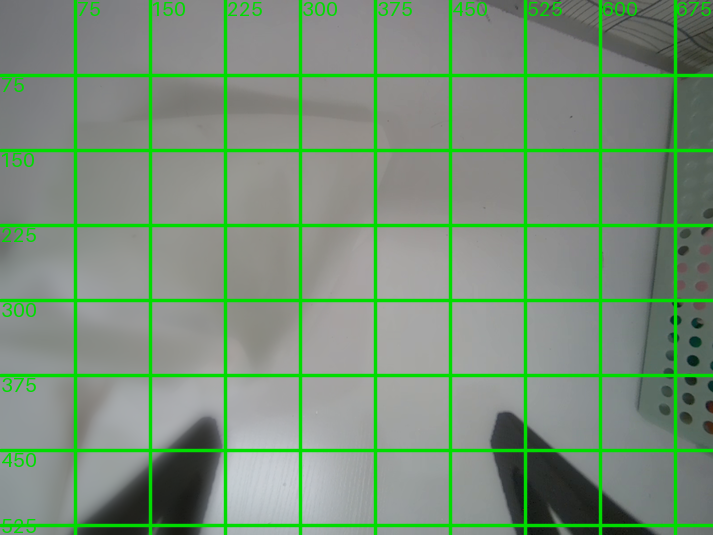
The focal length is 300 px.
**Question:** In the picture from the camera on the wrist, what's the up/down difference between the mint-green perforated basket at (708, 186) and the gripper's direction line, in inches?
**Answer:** 1.1 inches up

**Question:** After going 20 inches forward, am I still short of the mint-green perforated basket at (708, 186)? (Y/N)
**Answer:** N

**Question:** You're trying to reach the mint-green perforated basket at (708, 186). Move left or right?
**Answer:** right

